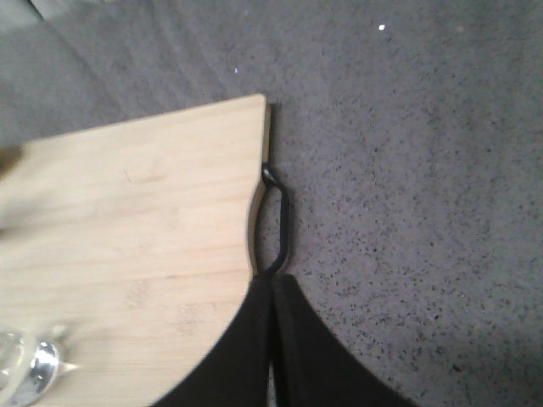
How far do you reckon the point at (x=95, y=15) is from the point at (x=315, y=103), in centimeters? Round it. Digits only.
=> 44
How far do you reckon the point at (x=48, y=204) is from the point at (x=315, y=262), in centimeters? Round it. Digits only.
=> 25
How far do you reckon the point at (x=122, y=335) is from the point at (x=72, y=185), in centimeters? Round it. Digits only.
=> 17
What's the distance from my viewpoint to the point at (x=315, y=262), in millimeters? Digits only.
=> 285
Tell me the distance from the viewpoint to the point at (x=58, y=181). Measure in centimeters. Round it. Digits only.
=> 39
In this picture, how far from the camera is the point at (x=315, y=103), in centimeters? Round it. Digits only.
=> 38
